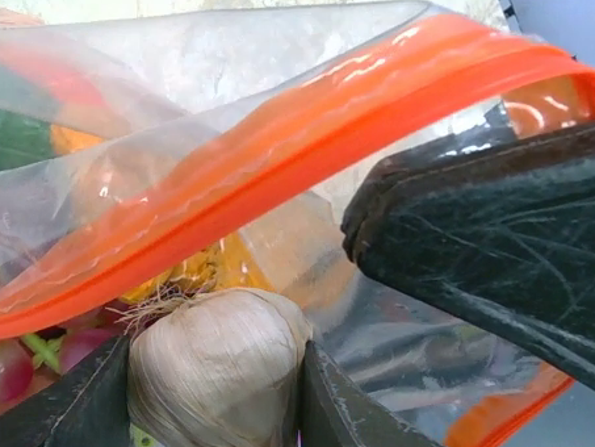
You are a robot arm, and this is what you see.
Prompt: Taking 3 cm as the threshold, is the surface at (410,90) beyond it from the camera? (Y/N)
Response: Y

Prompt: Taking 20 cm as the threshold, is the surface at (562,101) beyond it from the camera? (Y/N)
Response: N

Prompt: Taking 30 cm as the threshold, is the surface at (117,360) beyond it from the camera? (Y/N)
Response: N

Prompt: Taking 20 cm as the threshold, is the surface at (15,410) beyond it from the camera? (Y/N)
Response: N

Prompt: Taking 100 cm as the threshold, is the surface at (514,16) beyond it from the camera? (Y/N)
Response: N

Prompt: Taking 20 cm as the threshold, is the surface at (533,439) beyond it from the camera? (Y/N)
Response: Y

